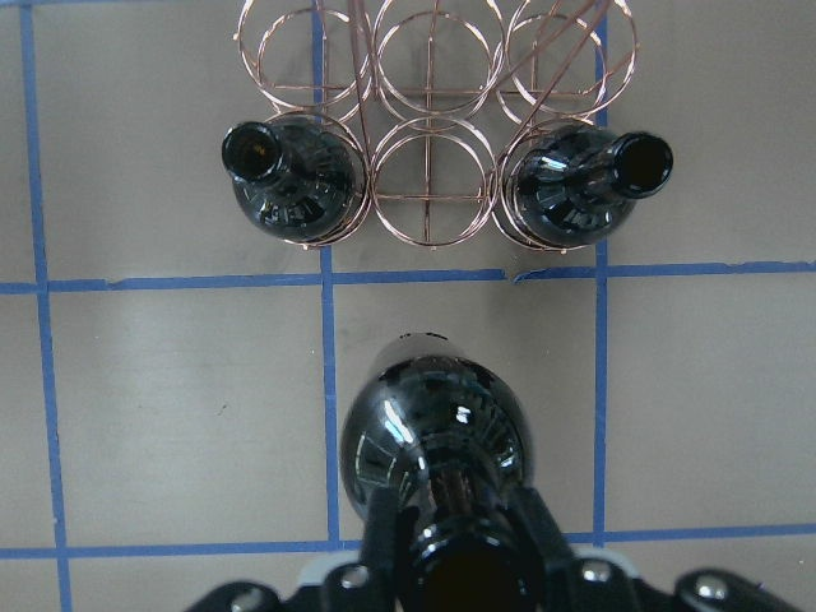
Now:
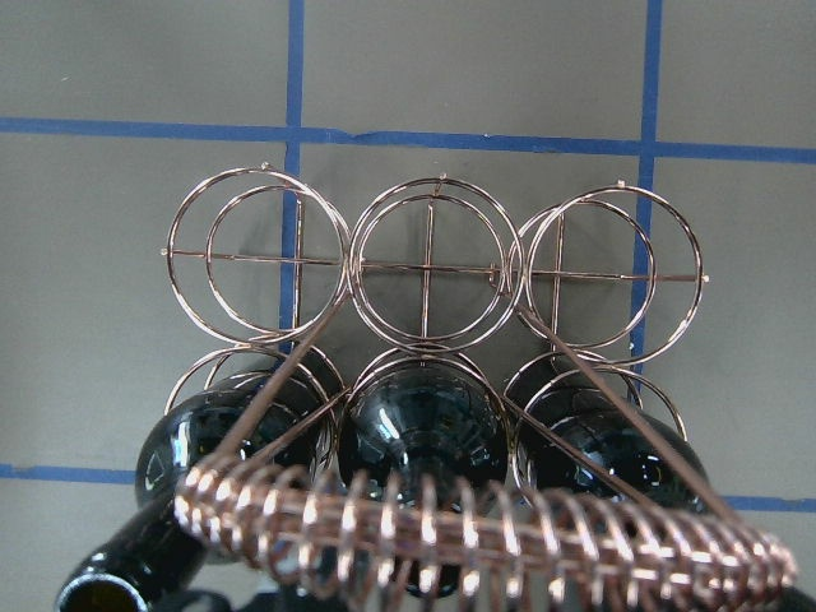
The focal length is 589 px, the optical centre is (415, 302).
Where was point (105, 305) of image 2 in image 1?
[170, 132]
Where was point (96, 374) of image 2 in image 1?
[165, 190]
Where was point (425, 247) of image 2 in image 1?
[427, 74]
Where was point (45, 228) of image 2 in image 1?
[117, 71]
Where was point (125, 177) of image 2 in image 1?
[181, 26]
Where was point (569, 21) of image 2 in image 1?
out of view
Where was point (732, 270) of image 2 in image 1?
[671, 83]
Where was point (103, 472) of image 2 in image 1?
[175, 271]
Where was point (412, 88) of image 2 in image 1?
out of view
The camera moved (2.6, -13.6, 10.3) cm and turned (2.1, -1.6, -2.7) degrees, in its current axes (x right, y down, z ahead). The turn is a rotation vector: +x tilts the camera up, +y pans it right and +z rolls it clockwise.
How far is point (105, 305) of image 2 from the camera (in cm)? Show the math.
In image 1: (170, 132)
Lens distortion: small
Corrected for the turn = (170, 132) rotated by (-2.1, 1.6, 2.7) degrees = (199, 146)
Disparity in y = 146 − 305 = -159 px
Pixels from centre = 146 − 302 = -156 px
Depth = (focal length × move down − pixels from centre × move ahead) / disparity = (589 × (-13.6) − (-156) × 10.3) / (-159) = (-8010.4 − (-1606.8)) / (-159) = -6403.6 / (-159) = 40.3 cm
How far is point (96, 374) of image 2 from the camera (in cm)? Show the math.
In image 1: (165, 190)
Lens distortion: small
Corrected for the turn = (165, 190) rotated by (-2.1, 1.6, 2.7) degrees = (191, 202)
Disparity in y = 202 − 374 = -172 px
Pixels from centre = 202 − 302 = -100 px
Depth = (focal length × move down − pixels from centre × move ahead) / disparity = (589 × (-13.6) − (-100) × 10.3) / (-172) = (-8010.4 − (-1030)) / (-172) = -6980.4 / (-172) = 40.6 cm
